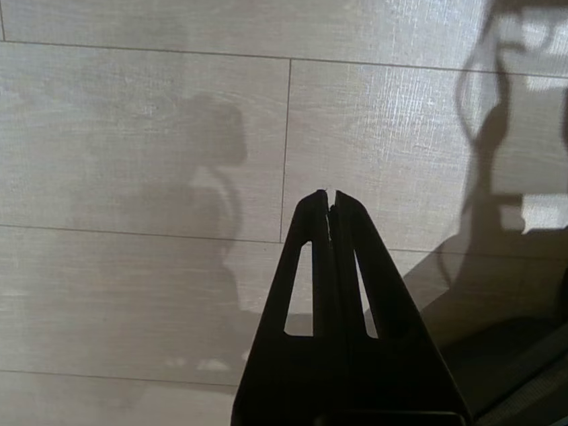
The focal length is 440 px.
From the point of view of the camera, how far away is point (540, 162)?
0.46 m

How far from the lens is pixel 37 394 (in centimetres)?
56.2

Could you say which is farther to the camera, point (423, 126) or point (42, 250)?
point (42, 250)

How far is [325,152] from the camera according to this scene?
0.46 m

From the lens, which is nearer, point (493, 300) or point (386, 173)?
point (386, 173)

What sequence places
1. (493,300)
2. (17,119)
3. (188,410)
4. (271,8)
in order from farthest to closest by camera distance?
(188,410) → (493,300) → (17,119) → (271,8)

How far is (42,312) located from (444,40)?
0.55 meters

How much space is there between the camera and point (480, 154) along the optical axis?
460 millimetres

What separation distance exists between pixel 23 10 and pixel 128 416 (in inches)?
19.17

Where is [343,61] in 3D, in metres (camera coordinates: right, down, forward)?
(0.060, -0.151, 0.438)

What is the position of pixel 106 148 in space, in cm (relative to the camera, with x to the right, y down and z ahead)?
(-18.9, -6.9, 47.0)

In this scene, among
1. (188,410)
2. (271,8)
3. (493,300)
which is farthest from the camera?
(188,410)

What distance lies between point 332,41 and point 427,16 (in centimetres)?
9.4

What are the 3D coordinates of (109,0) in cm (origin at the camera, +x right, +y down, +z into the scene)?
(-16.8, -20.6, 42.8)

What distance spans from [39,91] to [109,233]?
16.5 centimetres

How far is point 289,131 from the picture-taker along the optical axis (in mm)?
459

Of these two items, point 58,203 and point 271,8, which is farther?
point 58,203

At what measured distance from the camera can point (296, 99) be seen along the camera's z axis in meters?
0.45

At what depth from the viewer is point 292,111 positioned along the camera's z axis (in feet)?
1.49

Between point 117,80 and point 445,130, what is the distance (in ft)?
1.12

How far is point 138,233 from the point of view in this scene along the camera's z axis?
496 millimetres

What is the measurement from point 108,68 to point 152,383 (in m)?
0.38

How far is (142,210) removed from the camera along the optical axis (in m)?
0.49
